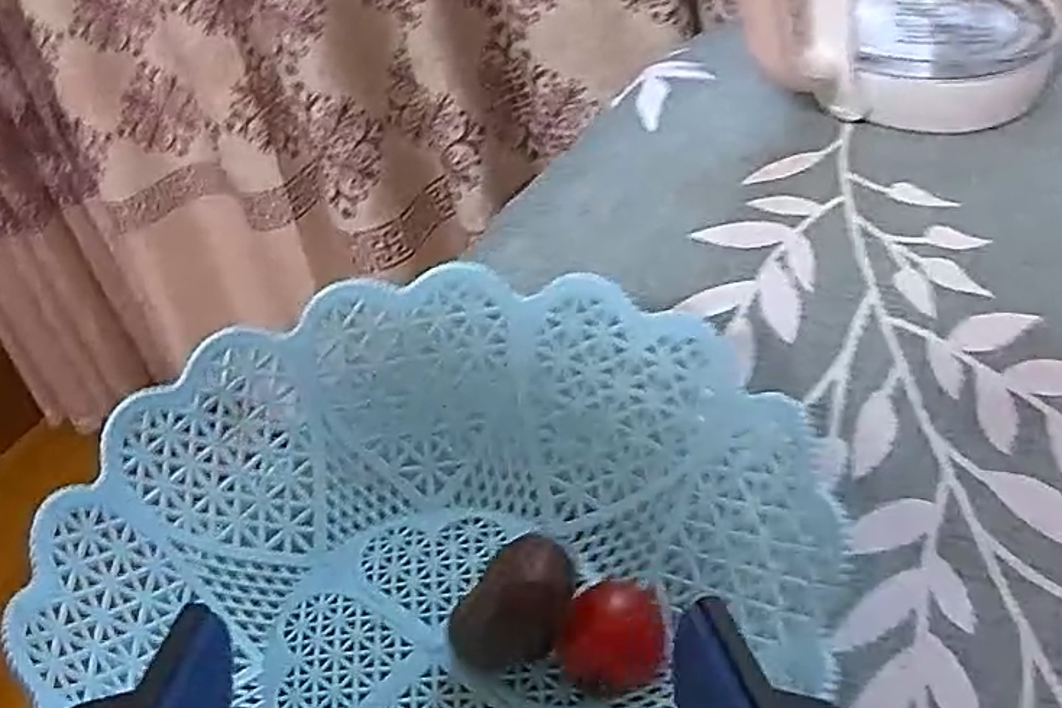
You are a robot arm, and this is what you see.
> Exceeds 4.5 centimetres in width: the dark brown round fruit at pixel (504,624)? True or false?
False
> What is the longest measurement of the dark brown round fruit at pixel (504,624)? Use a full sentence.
At full length, the dark brown round fruit at pixel (504,624) measures close to 3.9 centimetres.
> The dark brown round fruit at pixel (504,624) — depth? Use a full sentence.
Looking through the camera, the dark brown round fruit at pixel (504,624) is about 22.1 centimetres away.
